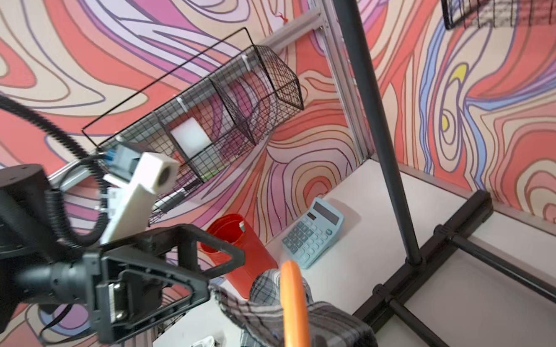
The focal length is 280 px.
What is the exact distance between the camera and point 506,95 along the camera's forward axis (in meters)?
0.429

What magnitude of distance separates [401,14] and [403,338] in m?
0.534

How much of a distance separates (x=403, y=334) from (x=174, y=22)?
65.4 centimetres

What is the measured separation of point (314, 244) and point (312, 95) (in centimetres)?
35.3

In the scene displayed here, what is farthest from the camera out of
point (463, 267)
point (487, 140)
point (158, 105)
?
point (158, 105)

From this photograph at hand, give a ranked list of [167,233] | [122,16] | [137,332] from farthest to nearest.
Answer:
[122,16] > [167,233] > [137,332]

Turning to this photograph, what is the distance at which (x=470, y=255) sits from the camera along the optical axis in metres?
0.456

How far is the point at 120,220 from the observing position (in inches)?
10.63

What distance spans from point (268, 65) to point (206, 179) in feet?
0.921

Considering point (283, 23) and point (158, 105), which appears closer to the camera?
point (158, 105)

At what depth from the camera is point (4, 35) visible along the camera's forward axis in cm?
48.7

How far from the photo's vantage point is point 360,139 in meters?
0.814

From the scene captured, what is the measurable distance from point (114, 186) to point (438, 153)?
0.625 metres

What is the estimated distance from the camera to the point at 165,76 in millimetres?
586

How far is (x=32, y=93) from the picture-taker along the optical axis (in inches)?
20.39

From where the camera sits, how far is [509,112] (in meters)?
0.436

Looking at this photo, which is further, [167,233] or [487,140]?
[487,140]

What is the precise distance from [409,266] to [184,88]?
53.9cm

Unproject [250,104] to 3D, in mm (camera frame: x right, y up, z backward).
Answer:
(-58, 143, -658)

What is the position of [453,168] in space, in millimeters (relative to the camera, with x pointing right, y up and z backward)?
(399, 10, -601)

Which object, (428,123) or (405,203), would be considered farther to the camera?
(428,123)

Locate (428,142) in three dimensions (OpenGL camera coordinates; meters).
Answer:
(0.354, 0.066, -0.629)

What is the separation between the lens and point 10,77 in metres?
0.502
